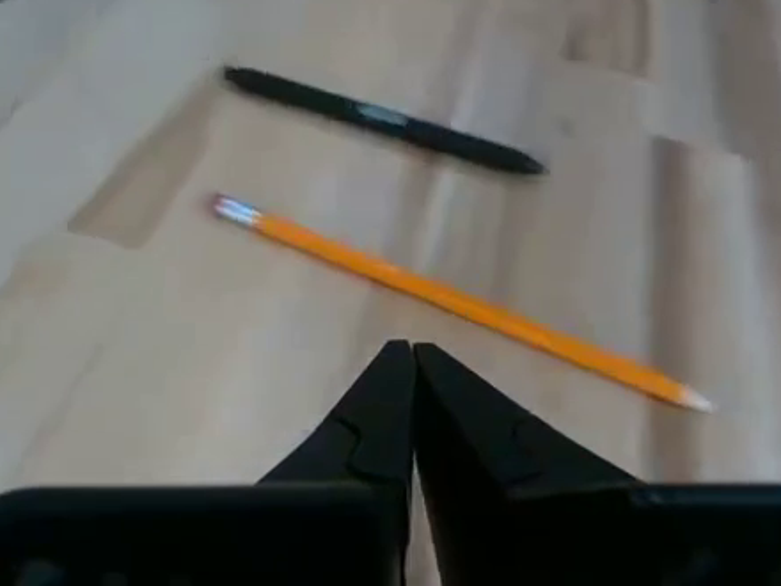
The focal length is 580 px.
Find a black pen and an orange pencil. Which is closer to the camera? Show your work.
Black pen: pixel (370, 116), depth ~ 24.6 cm
Orange pencil: pixel (286, 231), depth ~ 21.4 cm
Comparison: 21.4 < 24.6
Closer to the camera: orange pencil
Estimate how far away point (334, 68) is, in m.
0.270
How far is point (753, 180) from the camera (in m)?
0.251
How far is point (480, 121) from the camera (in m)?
0.257
